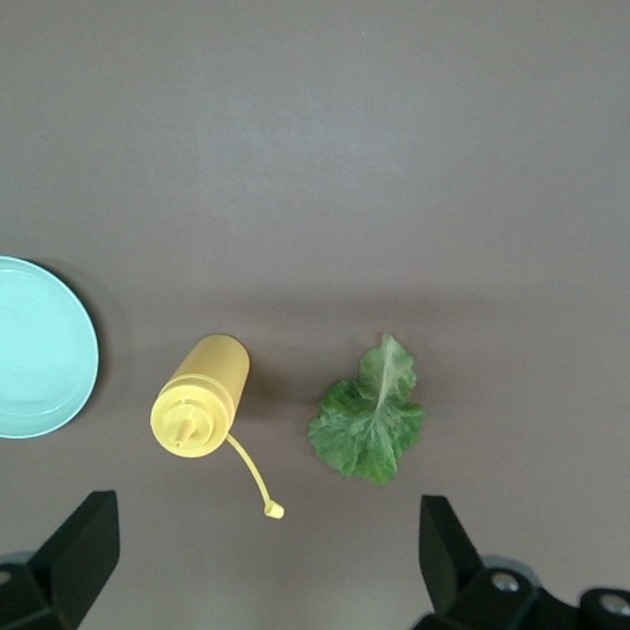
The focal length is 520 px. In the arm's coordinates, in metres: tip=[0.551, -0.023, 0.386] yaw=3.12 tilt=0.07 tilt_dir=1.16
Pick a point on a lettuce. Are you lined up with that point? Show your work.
Lettuce: at (367, 424)
Spot straight below the gripper: (303, 311)
Error right in the image ~ 0.069 m
Error up in the image ~ -0.123 m
Image right, in the arm's axes = (cos(yaw), sin(yaw)) = (cos(3.12), sin(3.12)) = (-1.000, 0.022)
Image up, in the arm's axes = (-sin(yaw), cos(yaw)) = (-0.022, -1.000)
Move = error right * image right + error up * image up = 0.069 * (-1.000, 0.022) + (-0.123) * (-0.022, -1.000) = (-0.066, 0.125) m
Target = tip + move = (0.551, -0.023) + (-0.066, 0.125) = (0.485, 0.102) m
Distance to move = sqrt((-0.066)**2 + 0.125**2) = 0.141 m
Lined up (within 0.02 m)? 0.141 >= 0.02, so no
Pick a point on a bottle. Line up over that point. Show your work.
Bottle: at (193, 411)
Spot straight below the gripper: (303, 311)
Error right in the image ~ -0.080 m
Error up in the image ~ -0.049 m
Image right, in the arm's axes = (cos(yaw), sin(yaw)) = (cos(3.12), sin(3.12)) = (-1.000, 0.022)
Image up, in the arm's axes = (-sin(yaw), cos(yaw)) = (-0.022, -1.000)
Move = error right * image right + error up * image up = -0.080 * (-1.000, 0.022) + (-0.049) * (-0.022, -1.000) = (0.081, 0.047) m
Target = tip + move = (0.551, -0.023) + (0.081, 0.047) = (0.632, 0.024) m
Distance to move = sqrt(0.081**2 + 0.047**2) = 0.094 m
Already lined up (within 0.02 m)? 0.094 >= 0.02, so no
